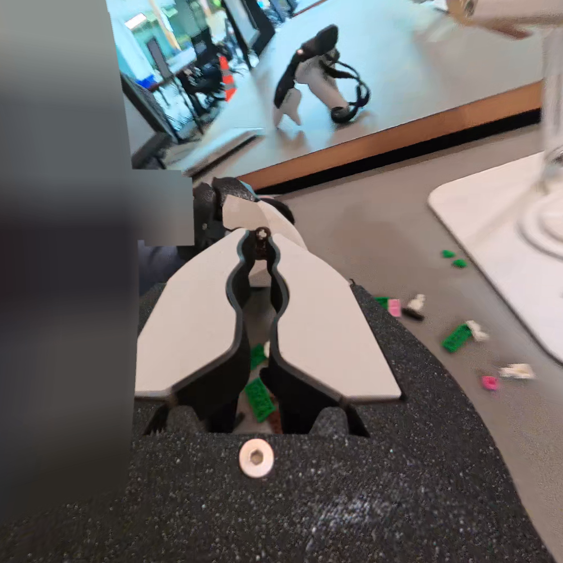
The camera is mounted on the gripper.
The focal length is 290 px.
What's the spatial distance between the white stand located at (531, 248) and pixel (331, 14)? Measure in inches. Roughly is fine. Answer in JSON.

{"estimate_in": 65}

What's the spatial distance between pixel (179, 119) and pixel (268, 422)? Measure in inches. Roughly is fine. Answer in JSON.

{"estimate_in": 213}

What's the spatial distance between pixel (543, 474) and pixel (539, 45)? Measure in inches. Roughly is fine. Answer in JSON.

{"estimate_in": 19}

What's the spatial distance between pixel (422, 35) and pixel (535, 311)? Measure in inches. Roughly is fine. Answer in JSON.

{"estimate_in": 26}

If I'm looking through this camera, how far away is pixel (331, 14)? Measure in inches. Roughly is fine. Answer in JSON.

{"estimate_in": 52}

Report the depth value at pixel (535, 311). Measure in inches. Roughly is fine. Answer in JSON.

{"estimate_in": 9}

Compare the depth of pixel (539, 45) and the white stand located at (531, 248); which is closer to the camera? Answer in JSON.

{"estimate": "white stand located at (531, 248)"}

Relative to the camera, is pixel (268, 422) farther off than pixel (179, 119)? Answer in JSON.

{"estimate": false}

